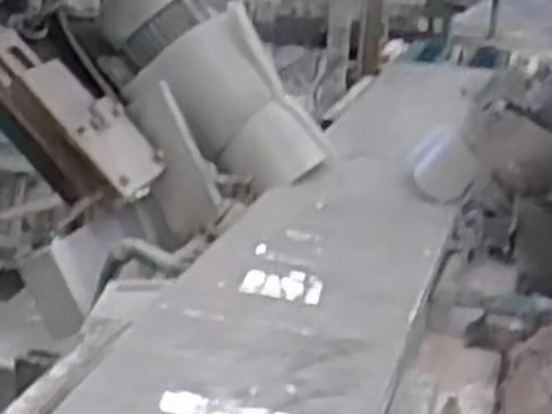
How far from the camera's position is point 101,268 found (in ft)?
4.982

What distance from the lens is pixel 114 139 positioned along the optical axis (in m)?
1.586

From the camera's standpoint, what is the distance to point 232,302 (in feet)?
4.165

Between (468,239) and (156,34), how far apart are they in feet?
1.863

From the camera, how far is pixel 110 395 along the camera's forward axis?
1035 millimetres

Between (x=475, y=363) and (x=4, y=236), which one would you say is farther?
(x=4, y=236)

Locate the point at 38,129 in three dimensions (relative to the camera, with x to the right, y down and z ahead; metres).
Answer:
(-0.346, -0.113, 1.510)

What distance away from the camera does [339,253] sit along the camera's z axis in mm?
1487

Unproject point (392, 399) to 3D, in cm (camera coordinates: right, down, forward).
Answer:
(11.6, 19.3, 105.5)

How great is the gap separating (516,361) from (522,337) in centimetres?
6.2

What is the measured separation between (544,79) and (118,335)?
721mm

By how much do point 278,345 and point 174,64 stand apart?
0.628 metres

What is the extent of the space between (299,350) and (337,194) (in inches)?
24.02

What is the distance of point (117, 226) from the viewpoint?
5.358 feet

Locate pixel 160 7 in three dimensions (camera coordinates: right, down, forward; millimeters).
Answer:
(-178, -307, 1605)

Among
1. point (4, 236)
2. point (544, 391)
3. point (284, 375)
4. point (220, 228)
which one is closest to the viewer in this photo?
point (284, 375)

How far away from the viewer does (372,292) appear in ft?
4.327

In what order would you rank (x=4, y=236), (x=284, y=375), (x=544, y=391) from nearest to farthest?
(x=284, y=375)
(x=544, y=391)
(x=4, y=236)

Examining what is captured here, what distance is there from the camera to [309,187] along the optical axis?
163.2 cm

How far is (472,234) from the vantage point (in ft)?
4.935

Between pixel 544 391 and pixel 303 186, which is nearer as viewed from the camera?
pixel 544 391

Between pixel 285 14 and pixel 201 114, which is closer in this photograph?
pixel 201 114

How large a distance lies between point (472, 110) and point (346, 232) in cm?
26.4
